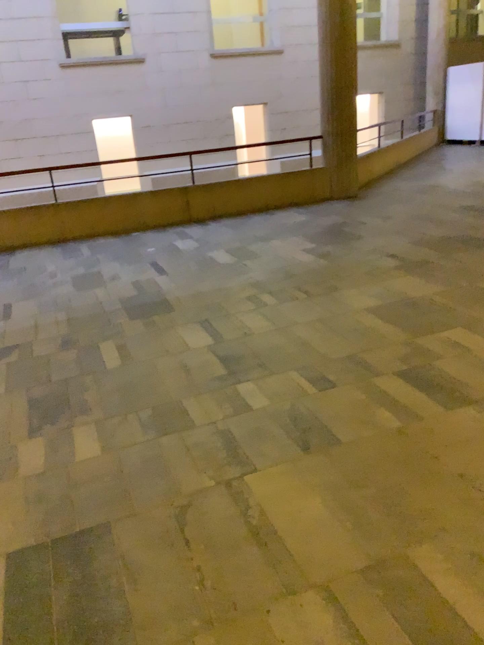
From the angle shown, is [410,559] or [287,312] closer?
[410,559]

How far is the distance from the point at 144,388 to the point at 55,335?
3.99 ft

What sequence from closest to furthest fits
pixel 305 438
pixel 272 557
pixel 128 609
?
pixel 128 609, pixel 272 557, pixel 305 438

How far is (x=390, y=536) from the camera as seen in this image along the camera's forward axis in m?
1.82

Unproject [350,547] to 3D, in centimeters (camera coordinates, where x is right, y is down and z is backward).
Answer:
(37, 78, -179)

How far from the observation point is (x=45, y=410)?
2852 mm

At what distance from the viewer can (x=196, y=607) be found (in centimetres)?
163

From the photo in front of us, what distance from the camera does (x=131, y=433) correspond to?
8.46ft

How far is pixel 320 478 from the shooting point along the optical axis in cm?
214

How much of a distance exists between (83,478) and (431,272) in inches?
134

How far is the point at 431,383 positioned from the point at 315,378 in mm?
603

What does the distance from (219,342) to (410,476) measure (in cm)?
168

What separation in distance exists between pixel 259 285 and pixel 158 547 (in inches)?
117

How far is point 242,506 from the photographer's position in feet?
6.64

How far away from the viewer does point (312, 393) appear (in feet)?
9.16

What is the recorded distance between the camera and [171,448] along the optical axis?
2428 millimetres

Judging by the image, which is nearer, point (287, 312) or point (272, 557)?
point (272, 557)

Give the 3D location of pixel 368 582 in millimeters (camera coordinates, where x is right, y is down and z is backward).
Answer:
(394, 826, -1656)

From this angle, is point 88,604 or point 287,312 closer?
point 88,604

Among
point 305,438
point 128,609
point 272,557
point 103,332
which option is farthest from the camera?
point 103,332

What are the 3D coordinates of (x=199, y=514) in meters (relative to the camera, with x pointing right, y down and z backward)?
(-0.16, 0.75, -2.01)

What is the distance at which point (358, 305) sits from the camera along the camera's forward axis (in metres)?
3.96

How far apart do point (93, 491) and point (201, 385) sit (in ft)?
3.08
